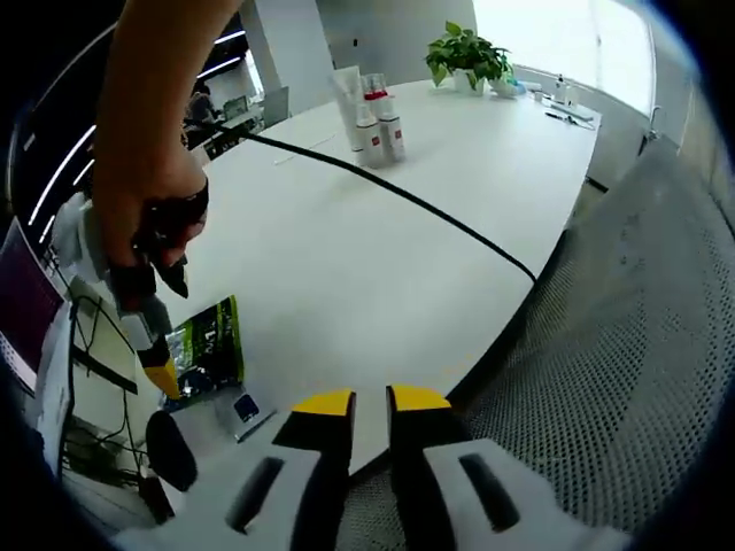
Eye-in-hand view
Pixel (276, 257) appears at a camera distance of 29.7 cm.
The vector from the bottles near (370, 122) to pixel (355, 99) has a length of 4.9 cm.
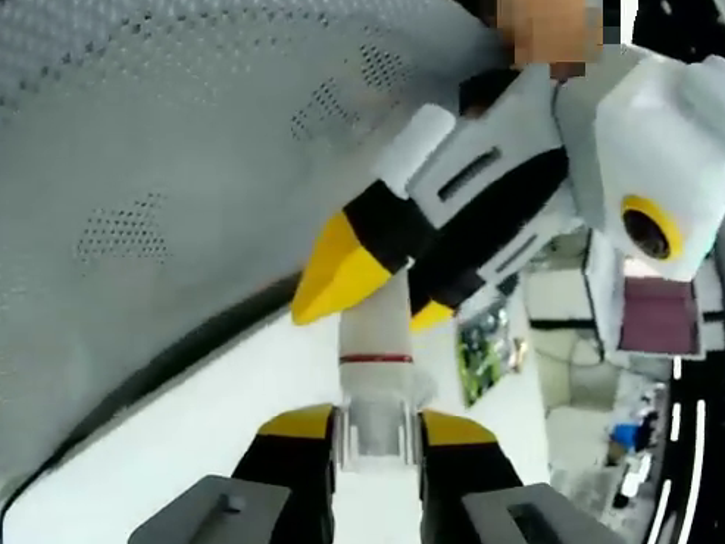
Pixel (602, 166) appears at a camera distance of 7.3 cm.
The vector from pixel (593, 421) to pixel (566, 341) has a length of 104.4 cm.
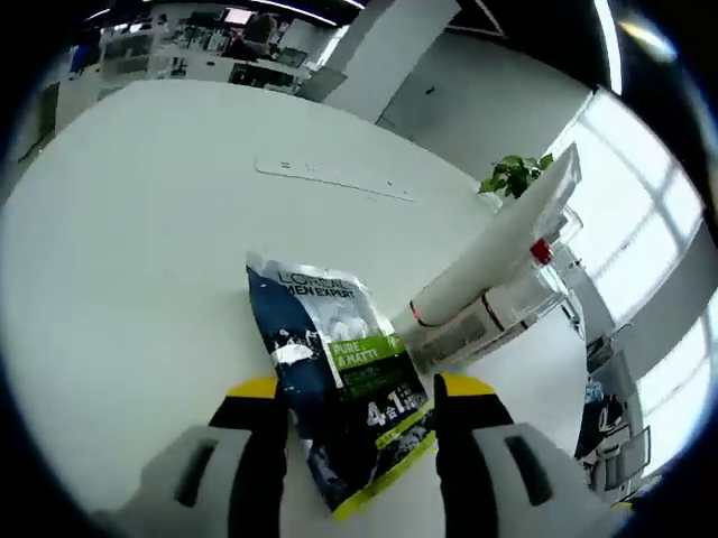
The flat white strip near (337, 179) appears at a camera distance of 32.5 cm.
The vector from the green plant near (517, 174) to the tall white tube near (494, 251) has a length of 81.4 cm.
